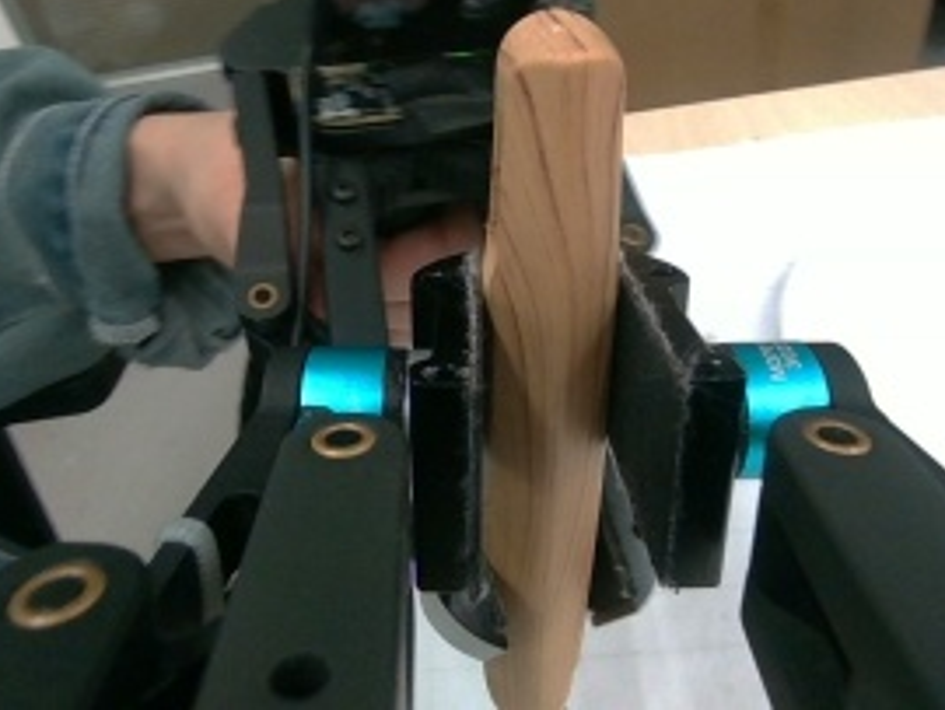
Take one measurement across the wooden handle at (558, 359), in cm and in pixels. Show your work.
Actual size: about 1.4 cm
Edge pixels: (495, 357), (610, 361)
Size in pixels = sqrt((610 - 495)^2 + (361 - 357)^2) = 115 px
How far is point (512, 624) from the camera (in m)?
0.123
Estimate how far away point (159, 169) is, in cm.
23.9
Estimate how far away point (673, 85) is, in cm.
187.2
